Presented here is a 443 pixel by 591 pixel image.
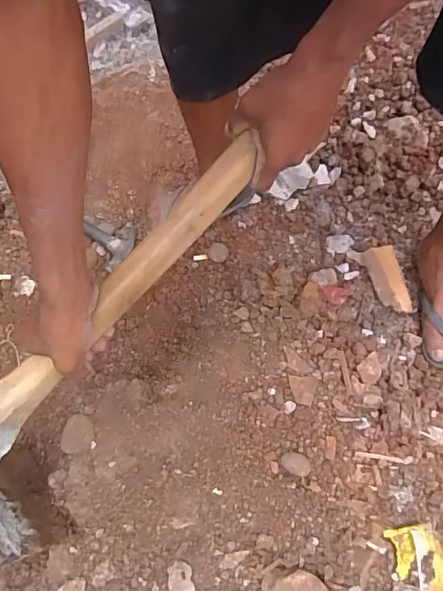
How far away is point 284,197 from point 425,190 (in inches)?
10.32

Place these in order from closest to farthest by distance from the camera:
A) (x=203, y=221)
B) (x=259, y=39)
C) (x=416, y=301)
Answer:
1. (x=203, y=221)
2. (x=259, y=39)
3. (x=416, y=301)

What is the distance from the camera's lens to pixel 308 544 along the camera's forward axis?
2.101ft

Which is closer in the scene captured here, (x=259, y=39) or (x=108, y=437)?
(x=259, y=39)

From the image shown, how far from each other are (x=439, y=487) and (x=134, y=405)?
18.53 inches

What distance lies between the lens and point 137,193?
0.980m

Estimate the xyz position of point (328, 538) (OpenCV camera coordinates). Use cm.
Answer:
(14.9, 34.2, 64.1)

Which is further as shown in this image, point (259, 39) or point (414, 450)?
point (414, 450)

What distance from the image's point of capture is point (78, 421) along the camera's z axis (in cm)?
67.0

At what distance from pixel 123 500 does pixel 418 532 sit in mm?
410

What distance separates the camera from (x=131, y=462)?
65.1 cm

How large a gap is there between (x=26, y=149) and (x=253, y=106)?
19.6cm

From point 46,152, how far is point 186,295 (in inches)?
21.09

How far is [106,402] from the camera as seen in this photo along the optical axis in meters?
0.687

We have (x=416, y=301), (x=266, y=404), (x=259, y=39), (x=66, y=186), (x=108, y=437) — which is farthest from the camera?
(x=416, y=301)

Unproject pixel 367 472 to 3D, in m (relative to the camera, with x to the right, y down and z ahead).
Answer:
(0.217, 0.266, 0.693)

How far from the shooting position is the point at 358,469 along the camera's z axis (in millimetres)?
694

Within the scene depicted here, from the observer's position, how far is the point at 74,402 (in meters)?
0.691

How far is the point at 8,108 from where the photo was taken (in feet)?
1.060

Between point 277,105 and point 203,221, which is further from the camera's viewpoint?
point 203,221

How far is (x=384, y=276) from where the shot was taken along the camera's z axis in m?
0.846

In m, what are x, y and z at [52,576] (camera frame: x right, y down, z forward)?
(-0.230, 0.383, 0.606)

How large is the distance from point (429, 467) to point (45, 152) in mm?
677
